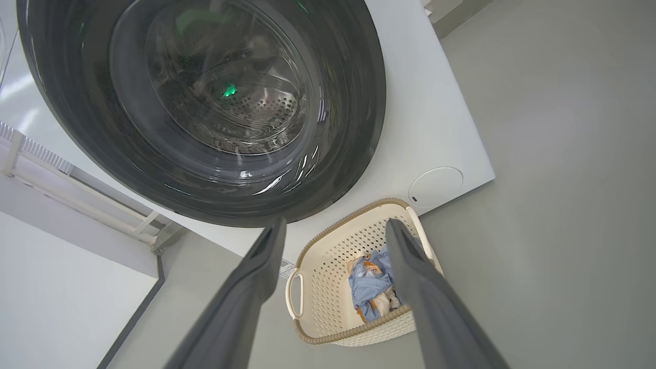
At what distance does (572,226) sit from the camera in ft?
1.259

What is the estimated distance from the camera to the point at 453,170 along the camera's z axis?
18.75 inches

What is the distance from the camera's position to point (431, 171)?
0.475 m

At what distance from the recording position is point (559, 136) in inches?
18.82

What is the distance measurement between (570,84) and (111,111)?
86.8cm

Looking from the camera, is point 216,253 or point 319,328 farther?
point 216,253

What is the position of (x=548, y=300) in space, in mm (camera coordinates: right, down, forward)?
(318, 169, 351)

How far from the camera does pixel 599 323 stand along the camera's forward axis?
11.88 inches

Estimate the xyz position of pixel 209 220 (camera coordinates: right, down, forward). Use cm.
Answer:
(-23.0, 7.2, 49.3)

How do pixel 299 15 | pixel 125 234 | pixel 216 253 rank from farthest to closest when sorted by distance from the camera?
1. pixel 125 234
2. pixel 216 253
3. pixel 299 15

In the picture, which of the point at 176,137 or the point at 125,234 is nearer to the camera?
the point at 176,137

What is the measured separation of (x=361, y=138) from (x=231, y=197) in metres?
0.265

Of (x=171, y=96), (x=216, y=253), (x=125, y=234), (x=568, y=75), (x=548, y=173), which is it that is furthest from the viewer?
(x=125, y=234)

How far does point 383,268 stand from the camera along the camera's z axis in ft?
1.649

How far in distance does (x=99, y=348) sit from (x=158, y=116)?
5.854ft

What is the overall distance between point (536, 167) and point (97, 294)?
192.6cm

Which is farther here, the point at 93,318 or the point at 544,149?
the point at 93,318

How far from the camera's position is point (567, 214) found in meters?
0.397

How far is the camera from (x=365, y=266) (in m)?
0.496

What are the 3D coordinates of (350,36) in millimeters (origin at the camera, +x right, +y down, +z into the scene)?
(27, -168, 287)

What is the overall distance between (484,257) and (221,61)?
540 mm

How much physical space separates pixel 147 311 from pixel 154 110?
4.670ft

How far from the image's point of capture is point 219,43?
1.154ft
